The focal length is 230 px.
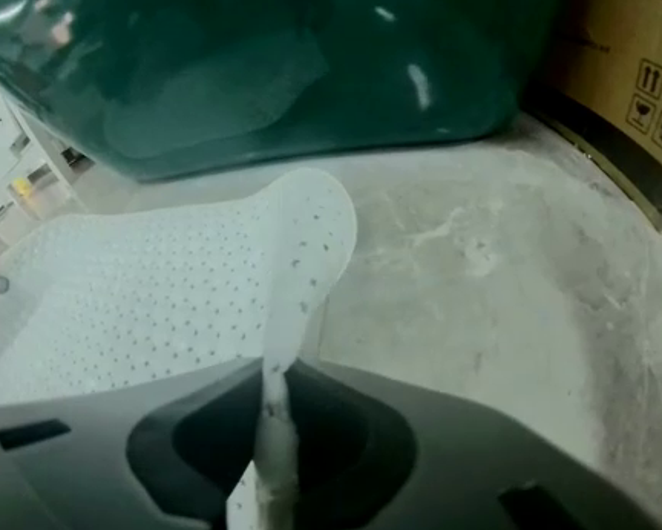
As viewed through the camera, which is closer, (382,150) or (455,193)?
(455,193)

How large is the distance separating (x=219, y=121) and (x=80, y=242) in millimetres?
313

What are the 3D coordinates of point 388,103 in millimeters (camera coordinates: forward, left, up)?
(237, -75, 185)

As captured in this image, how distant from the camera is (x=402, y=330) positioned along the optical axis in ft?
0.515

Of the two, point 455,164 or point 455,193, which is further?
point 455,164

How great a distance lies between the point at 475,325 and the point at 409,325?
0.155 ft

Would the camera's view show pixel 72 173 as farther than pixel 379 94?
Yes

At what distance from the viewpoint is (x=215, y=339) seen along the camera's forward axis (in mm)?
157

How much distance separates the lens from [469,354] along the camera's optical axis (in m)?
0.143

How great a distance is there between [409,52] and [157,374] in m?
0.377

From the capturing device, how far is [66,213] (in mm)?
327

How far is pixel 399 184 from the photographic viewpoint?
0.254m

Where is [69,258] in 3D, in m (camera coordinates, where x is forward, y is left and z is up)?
(0.221, 0.406, 0.000)

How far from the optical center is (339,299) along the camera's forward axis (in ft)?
0.570

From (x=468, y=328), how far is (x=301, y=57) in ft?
0.930

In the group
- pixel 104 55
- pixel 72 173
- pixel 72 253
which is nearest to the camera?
pixel 104 55

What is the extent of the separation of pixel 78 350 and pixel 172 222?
0.186 m

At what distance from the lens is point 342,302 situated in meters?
0.172

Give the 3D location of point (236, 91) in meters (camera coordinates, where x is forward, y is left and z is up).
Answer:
(0.208, 0.100, 0.202)

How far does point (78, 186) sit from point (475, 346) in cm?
95.7

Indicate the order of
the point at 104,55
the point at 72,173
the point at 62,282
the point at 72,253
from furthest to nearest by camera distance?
the point at 72,173, the point at 72,253, the point at 62,282, the point at 104,55

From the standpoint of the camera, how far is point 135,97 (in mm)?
185

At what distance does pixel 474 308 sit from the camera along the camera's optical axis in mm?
161
